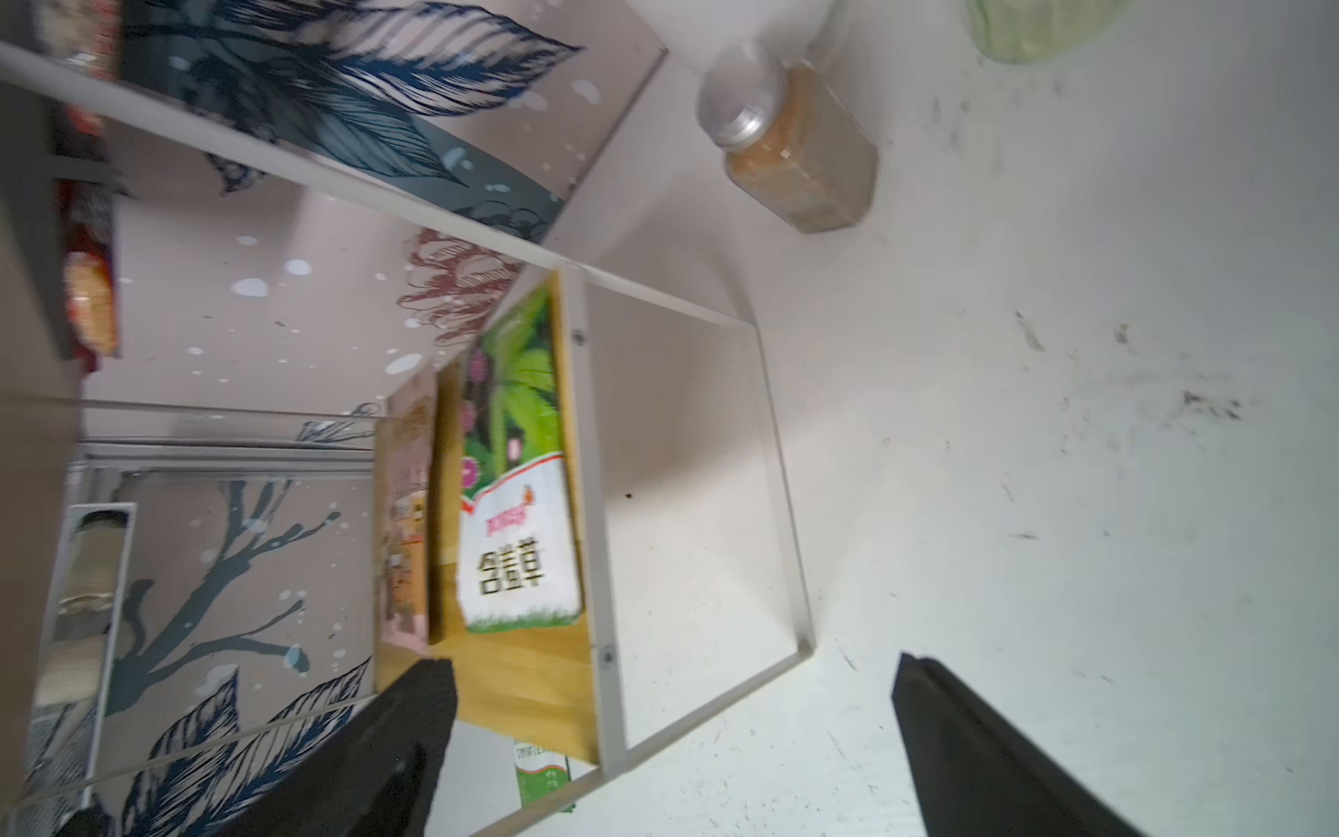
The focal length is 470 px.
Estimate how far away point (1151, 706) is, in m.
0.191
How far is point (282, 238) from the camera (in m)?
0.525
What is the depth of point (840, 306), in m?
0.297
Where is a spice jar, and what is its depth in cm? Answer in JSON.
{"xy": [802, 158], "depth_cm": 23.3}
